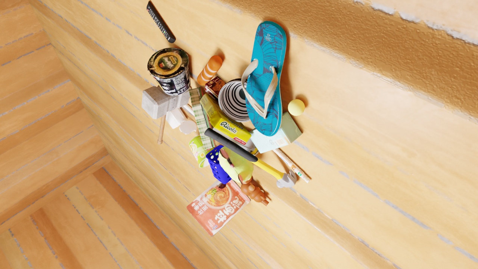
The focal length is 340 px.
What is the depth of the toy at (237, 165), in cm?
114.7
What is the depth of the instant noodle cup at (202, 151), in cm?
139.3
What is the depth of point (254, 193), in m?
1.256
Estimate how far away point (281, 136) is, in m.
0.934
